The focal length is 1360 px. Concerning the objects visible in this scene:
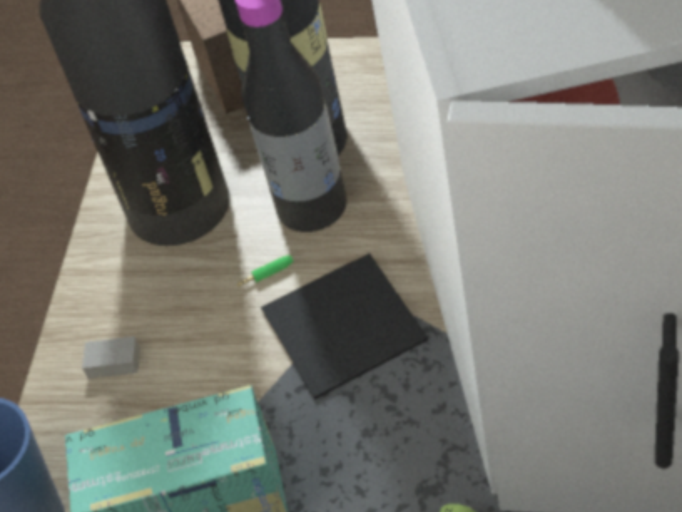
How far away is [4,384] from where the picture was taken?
6.602 ft

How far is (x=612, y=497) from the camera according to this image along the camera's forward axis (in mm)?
894

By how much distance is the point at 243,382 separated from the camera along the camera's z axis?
103.6 cm

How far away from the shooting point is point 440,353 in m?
1.023

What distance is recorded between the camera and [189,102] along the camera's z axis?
1.040m

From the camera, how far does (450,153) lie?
26.48 inches

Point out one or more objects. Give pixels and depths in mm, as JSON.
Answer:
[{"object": "box", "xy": [209, 37], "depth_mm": 1144}, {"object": "tile", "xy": [343, 325], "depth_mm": 1047}]

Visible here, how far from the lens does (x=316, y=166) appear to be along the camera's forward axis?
106.0 cm

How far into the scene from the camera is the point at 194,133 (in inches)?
41.68
